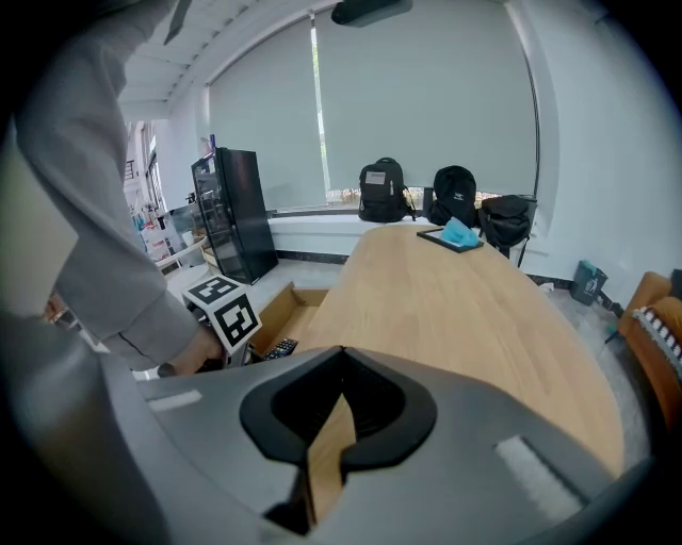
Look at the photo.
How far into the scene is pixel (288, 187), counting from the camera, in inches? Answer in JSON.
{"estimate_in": 57.6}
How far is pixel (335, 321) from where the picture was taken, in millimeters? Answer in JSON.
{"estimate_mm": 257}
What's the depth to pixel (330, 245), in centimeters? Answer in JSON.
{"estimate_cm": 139.1}
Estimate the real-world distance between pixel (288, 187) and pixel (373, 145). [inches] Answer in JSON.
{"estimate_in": 35.4}
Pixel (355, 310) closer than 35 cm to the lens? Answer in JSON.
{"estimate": true}
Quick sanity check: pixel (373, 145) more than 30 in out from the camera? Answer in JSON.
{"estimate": true}
